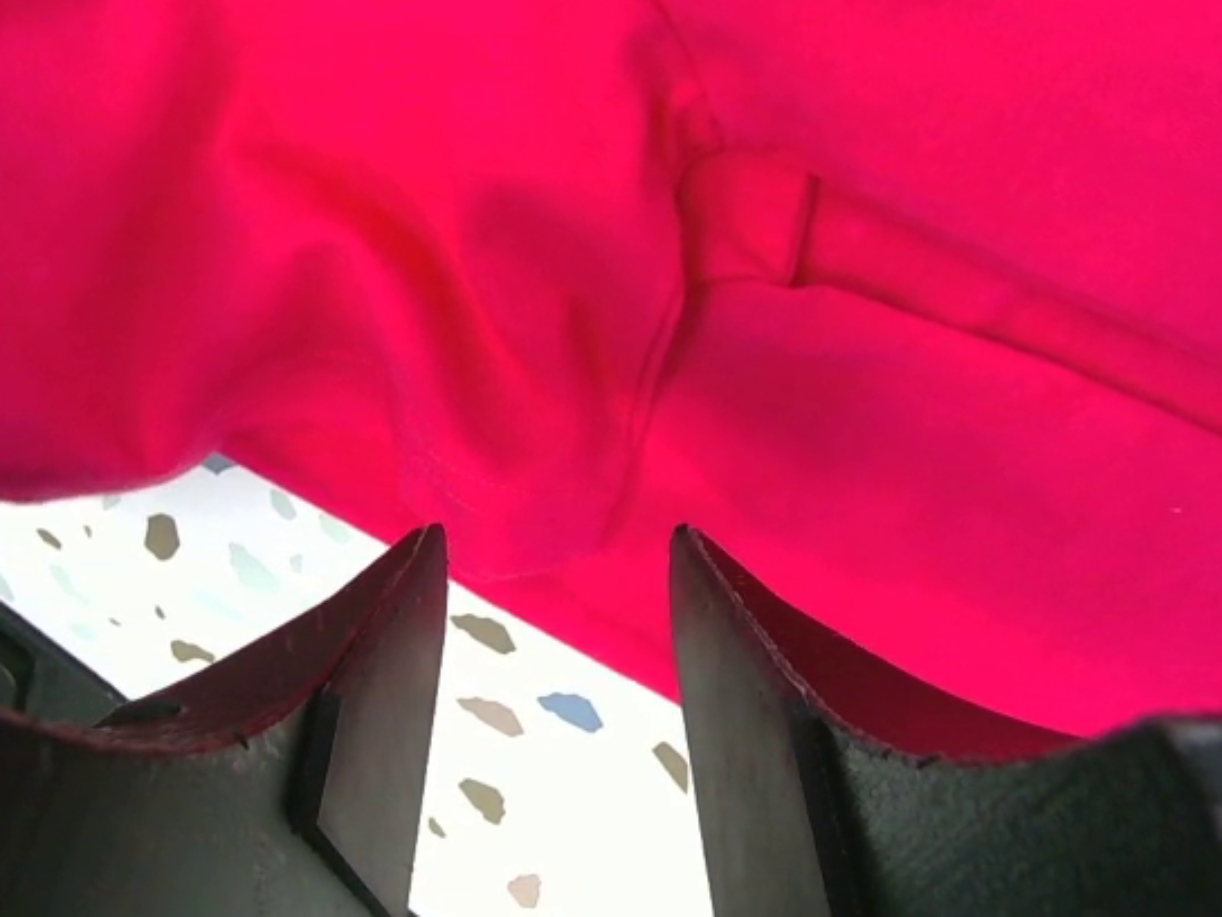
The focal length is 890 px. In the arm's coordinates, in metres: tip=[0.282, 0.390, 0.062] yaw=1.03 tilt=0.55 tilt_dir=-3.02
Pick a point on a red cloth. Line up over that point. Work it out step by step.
Red cloth: at (818, 225)
Going straight down, the gripper lands at: (617, 464)
Error right in the image ≈ 0.033 m
Error up in the image ≈ 0.049 m
Image right, in the arm's axes = (cos(yaw), sin(yaw)) = (cos(1.03), sin(1.03)) = (0.515, 0.857)
Image up, in the arm's axes = (-sin(yaw), cos(yaw)) = (-0.857, 0.515)
Move = error right * image right + error up * image up = 0.033 * (0.515, 0.857) + 0.049 * (-0.857, 0.515) = (-0.025, 0.054) m
Target = tip + move = (0.282, 0.390) + (-0.025, 0.054) = (0.257, 0.444) m
Length of the move = sqrt((-0.025)^2 + 0.054^2) = 0.060 m
Lined up to begin with (within 0.02 m)? 0.060 >= 0.02, so no
